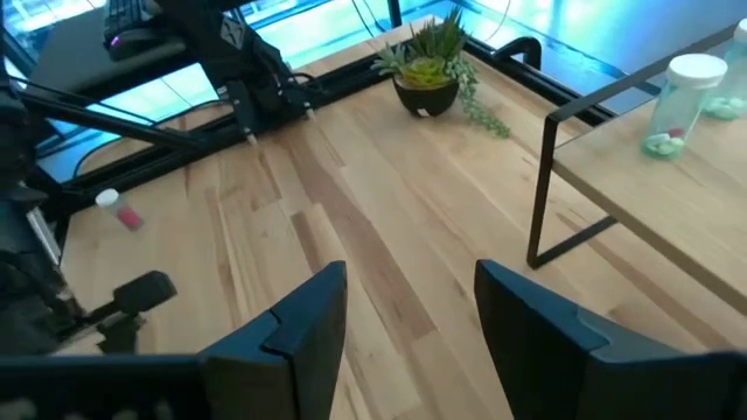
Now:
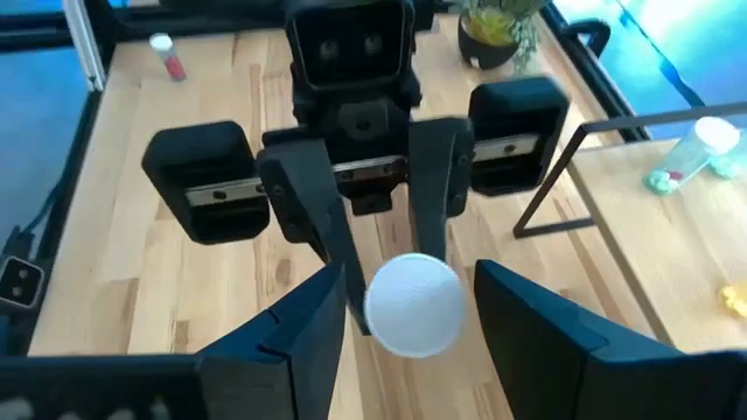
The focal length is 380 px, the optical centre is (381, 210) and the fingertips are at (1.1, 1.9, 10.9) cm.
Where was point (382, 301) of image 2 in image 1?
out of view
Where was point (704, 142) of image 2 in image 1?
[692, 79]
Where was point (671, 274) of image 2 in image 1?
[732, 241]
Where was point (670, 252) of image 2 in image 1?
[720, 218]
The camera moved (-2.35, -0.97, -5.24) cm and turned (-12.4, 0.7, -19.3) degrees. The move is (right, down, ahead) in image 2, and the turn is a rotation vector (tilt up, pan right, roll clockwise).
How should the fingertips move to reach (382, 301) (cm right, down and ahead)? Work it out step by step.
In image 1: out of view, so can't triangulate
Depth ≈ 10.2 cm
Right of the camera = (x − centre x) × depth ÷ focal length = (382 − 381) × 10.2 ÷ 380 = 0.0 cm
Down from the camera = (y − centre y) × depth ÷ focal length = (301 − 210) × 10.2 ÷ 380 = 2.4 cm
Offset = (right, down, depth) − fingertips = (0.0, 2.4, 10.2) − (1.1, 1.9, 10.9) = (-1.1, 0.5, -0.7) cm
Between the fingers? yes
